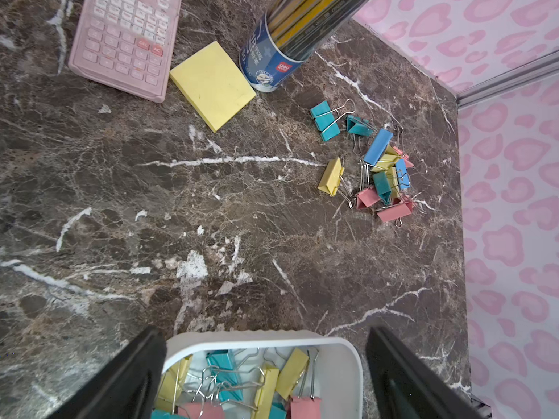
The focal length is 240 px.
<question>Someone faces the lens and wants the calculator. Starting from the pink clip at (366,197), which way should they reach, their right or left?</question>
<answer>right</answer>
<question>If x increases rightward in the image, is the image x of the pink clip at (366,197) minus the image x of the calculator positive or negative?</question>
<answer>positive</answer>
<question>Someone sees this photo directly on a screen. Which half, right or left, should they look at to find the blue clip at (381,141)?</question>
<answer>right</answer>
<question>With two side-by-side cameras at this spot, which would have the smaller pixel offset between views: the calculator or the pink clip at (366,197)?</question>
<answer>the pink clip</answer>
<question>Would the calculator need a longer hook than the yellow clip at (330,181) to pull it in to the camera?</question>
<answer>no</answer>
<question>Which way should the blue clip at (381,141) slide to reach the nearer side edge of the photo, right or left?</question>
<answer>right</answer>
